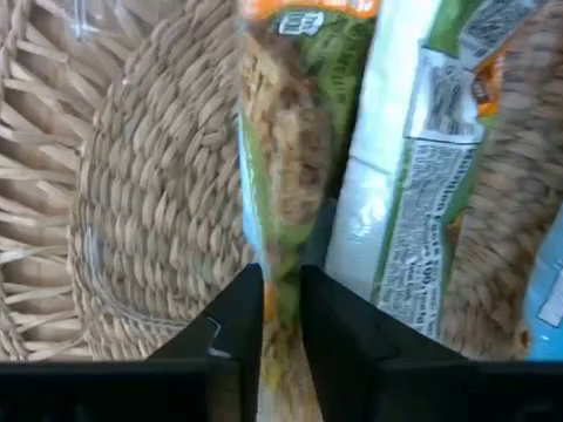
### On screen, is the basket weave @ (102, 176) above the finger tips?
Yes.

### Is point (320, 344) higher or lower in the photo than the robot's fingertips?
Point (320, 344) is lower in the photo.

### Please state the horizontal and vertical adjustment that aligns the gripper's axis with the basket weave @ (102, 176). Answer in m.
It's 0.062 metres to the left and 0.021 metres up in the gripper's frame.

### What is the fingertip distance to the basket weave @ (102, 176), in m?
Distance is 0.076 metres.

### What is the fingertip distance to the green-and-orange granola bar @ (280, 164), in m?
Distance is 0.035 metres.

